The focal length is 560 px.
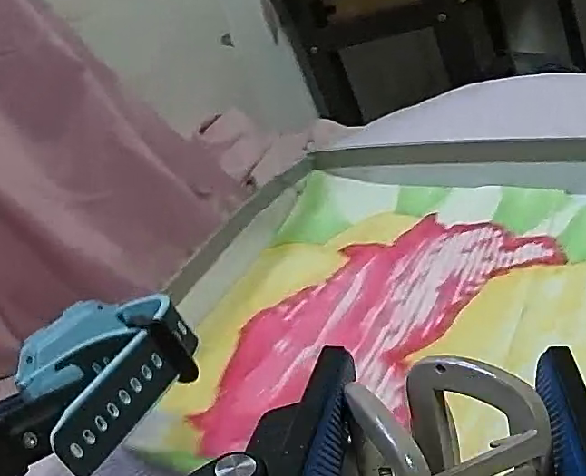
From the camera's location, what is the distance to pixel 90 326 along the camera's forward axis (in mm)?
200

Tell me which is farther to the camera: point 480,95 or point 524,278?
point 480,95

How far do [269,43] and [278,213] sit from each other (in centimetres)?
80.3

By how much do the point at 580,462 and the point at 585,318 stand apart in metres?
0.174

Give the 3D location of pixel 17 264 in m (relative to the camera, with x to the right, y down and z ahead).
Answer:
(-0.326, 0.032, 0.594)

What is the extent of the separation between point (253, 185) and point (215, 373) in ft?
1.902

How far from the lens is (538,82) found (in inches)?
19.07

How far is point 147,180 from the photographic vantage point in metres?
0.662

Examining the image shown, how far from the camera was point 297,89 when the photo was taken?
1.163 m

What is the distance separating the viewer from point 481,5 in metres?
1.852

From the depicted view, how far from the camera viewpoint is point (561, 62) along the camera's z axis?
6.001 feet

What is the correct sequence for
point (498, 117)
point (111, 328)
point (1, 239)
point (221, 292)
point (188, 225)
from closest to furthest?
point (111, 328)
point (221, 292)
point (498, 117)
point (1, 239)
point (188, 225)

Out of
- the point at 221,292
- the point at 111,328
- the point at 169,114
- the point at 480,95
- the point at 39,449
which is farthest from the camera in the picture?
the point at 169,114

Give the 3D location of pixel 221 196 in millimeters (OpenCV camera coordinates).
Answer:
(-97, -55, 750)

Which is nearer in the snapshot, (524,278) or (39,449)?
(39,449)

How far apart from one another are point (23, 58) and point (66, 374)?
1.790ft

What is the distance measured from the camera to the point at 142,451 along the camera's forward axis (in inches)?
10.18

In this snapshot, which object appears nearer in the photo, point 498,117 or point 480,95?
point 498,117

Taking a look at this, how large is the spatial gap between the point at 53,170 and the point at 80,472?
55.1 cm

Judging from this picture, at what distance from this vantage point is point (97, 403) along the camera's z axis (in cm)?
16.1

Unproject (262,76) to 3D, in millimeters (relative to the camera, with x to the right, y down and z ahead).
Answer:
(-69, -318, 1084)

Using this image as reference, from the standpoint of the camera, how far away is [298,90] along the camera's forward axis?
1162 mm
